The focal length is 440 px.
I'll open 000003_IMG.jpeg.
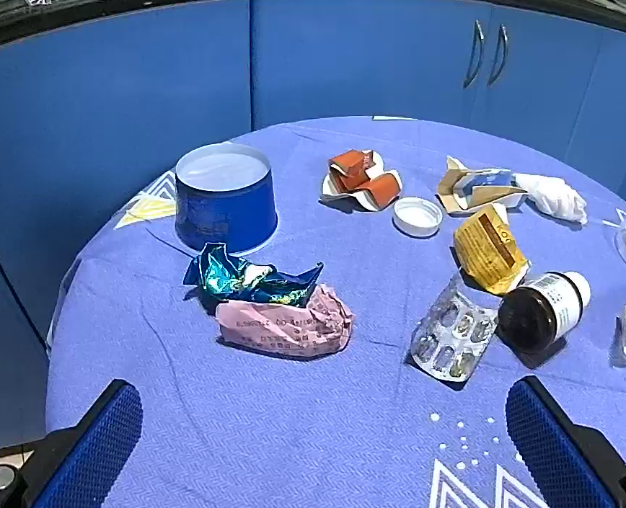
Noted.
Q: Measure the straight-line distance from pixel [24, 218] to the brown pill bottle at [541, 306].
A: Around 21.6 inches
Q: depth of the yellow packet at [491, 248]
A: Around 11.7 inches
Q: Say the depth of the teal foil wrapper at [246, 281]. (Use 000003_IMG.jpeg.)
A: Around 10.4 inches
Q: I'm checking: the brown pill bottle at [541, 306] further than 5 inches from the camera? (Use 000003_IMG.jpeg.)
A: Yep
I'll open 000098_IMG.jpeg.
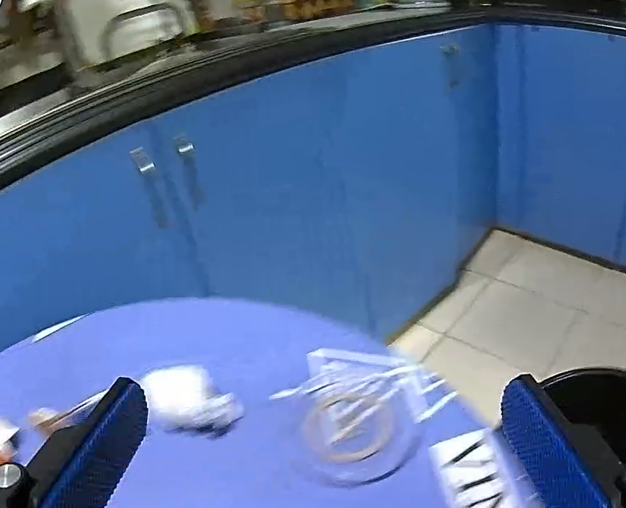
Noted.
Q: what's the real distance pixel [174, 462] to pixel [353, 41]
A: Around 28.1 inches
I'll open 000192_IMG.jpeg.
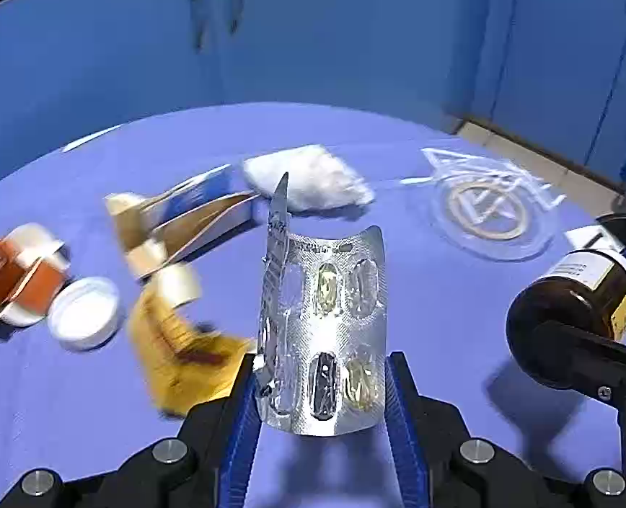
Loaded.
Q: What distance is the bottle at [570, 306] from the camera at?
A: Around 5.2 inches
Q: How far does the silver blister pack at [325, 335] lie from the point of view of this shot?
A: Around 4.9 inches
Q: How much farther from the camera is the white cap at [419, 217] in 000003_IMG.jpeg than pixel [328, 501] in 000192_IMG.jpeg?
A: 7.9 inches
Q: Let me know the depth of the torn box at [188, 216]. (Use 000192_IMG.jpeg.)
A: Around 9.4 inches
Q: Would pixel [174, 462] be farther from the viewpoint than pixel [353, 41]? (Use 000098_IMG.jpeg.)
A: Nope
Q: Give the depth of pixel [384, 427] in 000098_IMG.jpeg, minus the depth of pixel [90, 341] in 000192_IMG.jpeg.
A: 2.7 inches
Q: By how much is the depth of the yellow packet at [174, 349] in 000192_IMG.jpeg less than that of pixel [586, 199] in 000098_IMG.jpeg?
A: 39.7 inches
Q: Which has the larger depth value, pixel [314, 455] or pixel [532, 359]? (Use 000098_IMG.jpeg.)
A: Pixel [532, 359]
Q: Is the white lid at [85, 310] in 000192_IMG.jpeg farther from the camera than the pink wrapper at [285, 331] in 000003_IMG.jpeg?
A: Nope
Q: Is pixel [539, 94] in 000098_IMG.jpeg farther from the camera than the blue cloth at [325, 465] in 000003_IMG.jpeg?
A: Yep
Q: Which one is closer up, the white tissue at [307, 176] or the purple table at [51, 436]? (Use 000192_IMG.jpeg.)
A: The purple table
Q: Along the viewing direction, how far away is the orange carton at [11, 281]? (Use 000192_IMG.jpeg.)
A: Around 8.4 inches
